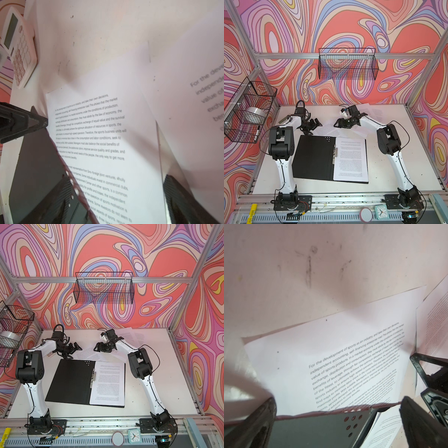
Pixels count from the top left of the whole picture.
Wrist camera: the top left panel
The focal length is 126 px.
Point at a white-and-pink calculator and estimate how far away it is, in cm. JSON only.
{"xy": [19, 48], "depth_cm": 30.8}
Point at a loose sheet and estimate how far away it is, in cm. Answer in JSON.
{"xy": [98, 135], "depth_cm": 14.7}
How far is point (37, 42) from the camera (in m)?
0.294
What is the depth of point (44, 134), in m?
0.242
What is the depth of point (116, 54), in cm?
13.6
